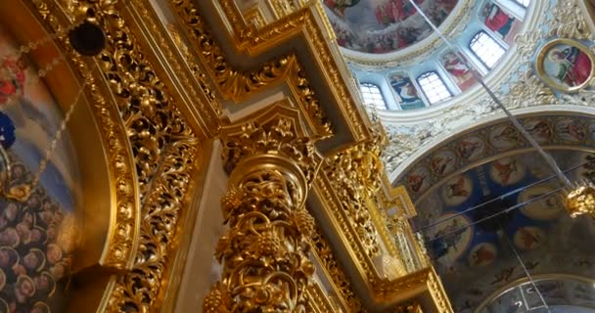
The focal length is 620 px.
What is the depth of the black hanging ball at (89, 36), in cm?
289.3
